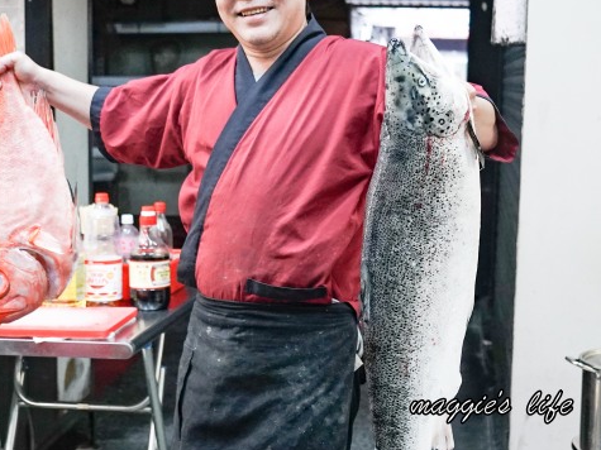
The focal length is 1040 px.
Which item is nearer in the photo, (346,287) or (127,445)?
(346,287)

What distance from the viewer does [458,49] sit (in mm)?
9126

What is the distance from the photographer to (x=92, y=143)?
19.2 ft

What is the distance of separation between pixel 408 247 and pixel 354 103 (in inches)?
24.5

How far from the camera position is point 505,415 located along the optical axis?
4823mm

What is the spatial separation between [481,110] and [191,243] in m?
0.84

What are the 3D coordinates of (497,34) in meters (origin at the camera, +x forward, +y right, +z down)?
(3.72, 0.72, -0.69)

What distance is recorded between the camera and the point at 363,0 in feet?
31.2

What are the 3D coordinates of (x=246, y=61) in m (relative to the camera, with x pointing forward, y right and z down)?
(2.32, -0.12, -0.37)

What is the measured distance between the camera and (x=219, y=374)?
2335 millimetres

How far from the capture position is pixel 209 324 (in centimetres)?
234

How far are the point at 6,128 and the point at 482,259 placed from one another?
666cm

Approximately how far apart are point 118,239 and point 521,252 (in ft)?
5.26

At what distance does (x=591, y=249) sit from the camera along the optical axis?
3.70 m

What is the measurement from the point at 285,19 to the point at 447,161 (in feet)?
2.33

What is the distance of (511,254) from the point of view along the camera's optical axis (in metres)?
5.55

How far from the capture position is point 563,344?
374 centimetres

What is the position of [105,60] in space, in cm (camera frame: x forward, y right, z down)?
(1000, -187, -159)

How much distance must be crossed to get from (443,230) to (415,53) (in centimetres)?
29

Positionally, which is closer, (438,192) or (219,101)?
(438,192)

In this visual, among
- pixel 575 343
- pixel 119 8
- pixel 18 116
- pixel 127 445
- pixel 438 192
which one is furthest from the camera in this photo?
pixel 119 8

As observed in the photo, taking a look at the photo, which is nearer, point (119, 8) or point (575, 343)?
point (575, 343)

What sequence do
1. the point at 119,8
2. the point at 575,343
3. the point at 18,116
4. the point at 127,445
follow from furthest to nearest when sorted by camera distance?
the point at 119,8
the point at 127,445
the point at 575,343
the point at 18,116
